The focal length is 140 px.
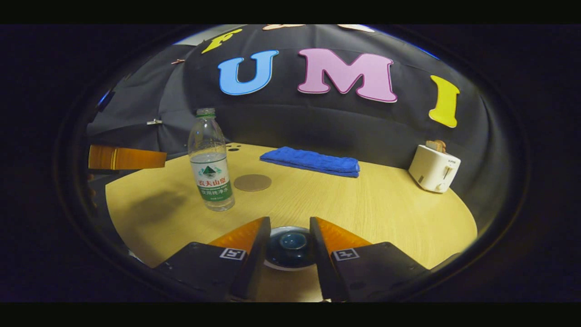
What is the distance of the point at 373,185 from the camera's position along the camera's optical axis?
1.205 feet

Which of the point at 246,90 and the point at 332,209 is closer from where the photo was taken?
the point at 332,209

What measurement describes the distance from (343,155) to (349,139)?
0.094 meters

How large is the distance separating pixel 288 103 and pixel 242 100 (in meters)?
0.238

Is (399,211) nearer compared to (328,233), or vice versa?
(328,233)

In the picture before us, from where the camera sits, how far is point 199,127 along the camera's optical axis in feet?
0.522

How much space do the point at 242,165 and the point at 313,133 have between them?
12.98 inches

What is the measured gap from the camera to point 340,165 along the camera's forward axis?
0.448 metres

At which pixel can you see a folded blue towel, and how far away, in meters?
(311, 161), 0.485 meters

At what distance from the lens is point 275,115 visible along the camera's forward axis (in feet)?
1.829

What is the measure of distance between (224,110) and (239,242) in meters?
0.697

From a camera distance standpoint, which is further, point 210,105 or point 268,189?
point 210,105

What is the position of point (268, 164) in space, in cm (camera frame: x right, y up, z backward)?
(-8.0, 3.9, -48.4)

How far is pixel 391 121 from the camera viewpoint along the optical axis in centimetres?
38.6

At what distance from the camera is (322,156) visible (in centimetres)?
53.1

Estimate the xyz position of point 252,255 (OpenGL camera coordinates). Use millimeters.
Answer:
(-25, -60, -71)

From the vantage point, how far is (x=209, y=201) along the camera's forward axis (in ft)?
0.713

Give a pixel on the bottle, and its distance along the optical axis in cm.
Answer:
[211, 168], 18.9 cm

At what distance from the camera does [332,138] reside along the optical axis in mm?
545

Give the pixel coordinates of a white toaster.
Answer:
(434, 169)
